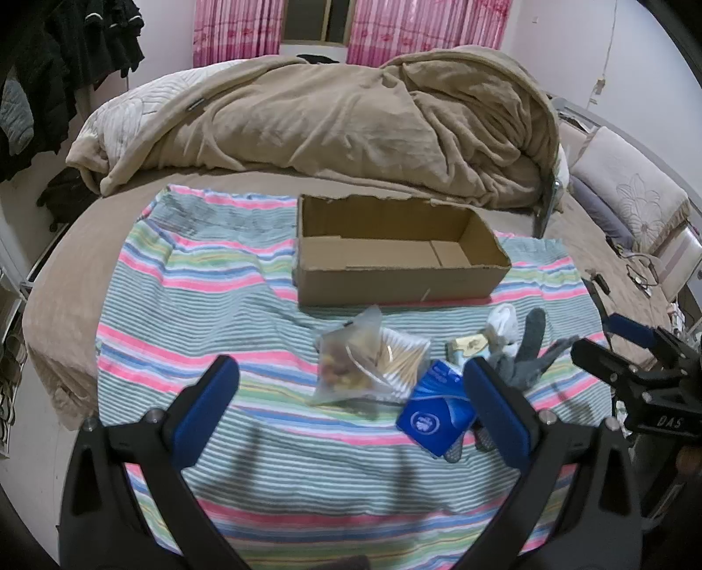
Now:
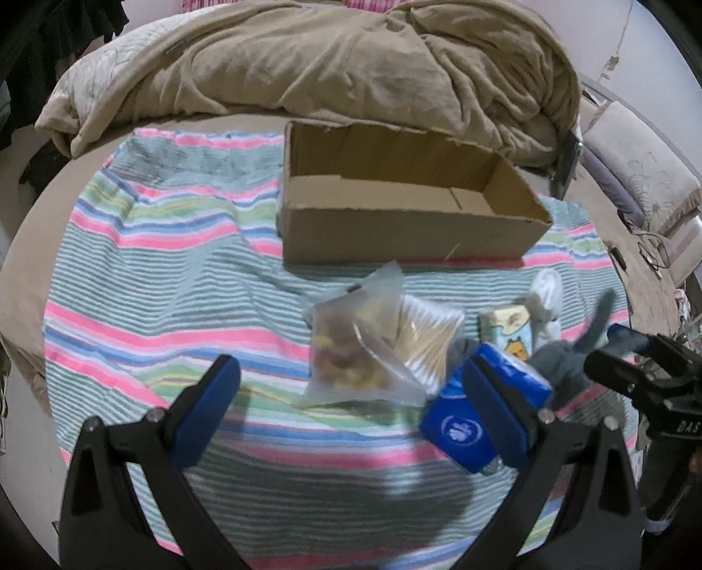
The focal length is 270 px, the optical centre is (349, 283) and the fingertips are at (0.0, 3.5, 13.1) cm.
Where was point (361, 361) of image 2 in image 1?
[352, 371]
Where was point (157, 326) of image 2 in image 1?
[201, 349]
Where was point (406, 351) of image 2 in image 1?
[385, 367]
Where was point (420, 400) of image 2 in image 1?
[396, 401]
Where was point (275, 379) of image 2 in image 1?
[294, 385]
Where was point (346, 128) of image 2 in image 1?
[344, 199]
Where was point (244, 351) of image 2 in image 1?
[272, 366]
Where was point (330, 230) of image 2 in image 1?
[332, 284]
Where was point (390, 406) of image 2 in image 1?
[374, 407]
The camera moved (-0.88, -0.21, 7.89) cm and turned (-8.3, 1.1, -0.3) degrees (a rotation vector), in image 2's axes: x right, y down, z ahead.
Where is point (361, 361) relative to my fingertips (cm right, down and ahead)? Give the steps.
In image 1: (352, 371)
Lens distortion: too large to triangulate
Depth ≈ 14.8 cm
Right of the camera = (x − centre x) × depth / focal length = (361 − 349) × 14.8 / 270 = 0.7 cm
Down from the camera = (y − centre y) × depth / focal length = (361 − 283) × 14.8 / 270 = 4.3 cm
From the fingertips = (right, down, depth) − fingertips = (0.7, 4.3, 14.8) − (0.0, 3.5, 13.1) = (0.7, 0.8, 1.7) cm
Would closing now pinch that exact spot? maybe
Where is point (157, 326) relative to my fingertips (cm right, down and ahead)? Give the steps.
In image 1: (201, 349)
Lens distortion: too large to triangulate
Depth ≈ 17.2 cm
Right of the camera ≈ -15.2 cm
Down from the camera ≈ 3.4 cm
From the fingertips = (right, down, depth) − fingertips = (-15.2, 3.4, 17.2) − (0.0, 3.5, 13.1) = (-15.2, -0.1, 4.1) cm
Would closing now pinch that exact spot? no
